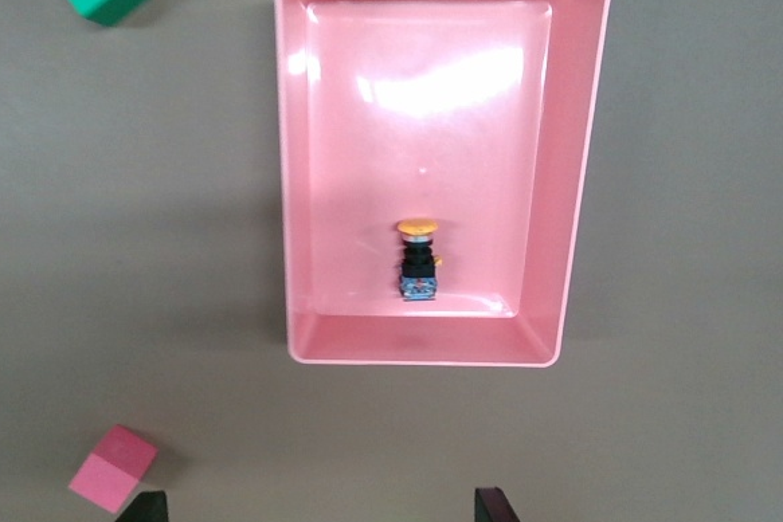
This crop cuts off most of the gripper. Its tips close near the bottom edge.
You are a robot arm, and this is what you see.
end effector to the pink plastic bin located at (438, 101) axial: 0.350 m
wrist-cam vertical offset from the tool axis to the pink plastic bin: up 0.215 m
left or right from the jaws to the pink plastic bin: right
